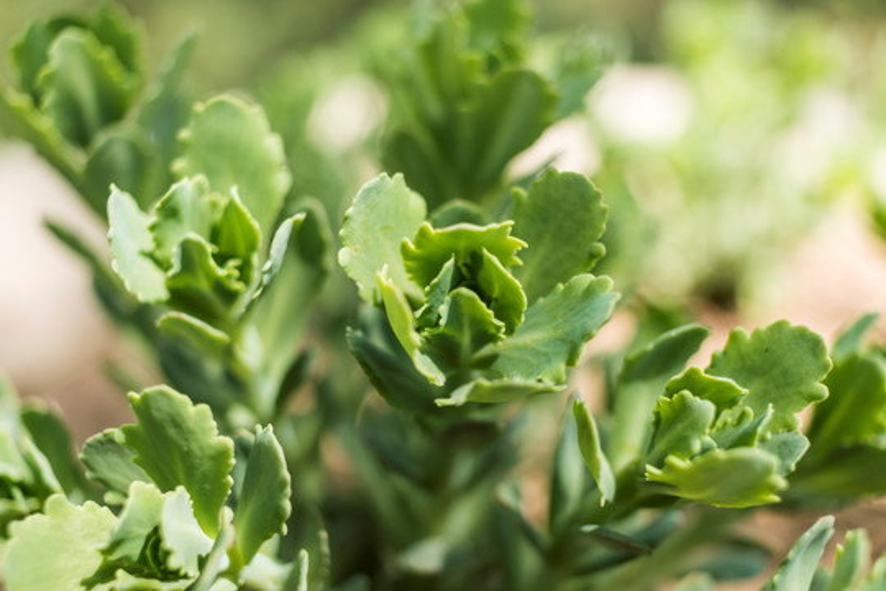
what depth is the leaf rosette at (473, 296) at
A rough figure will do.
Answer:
About 0.24 m.
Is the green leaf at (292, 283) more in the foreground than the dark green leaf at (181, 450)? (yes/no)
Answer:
No.
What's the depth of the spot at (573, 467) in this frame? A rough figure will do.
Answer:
I'd say 0.28 m.
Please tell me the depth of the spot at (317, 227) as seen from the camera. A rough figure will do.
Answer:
I'd estimate 0.29 m.
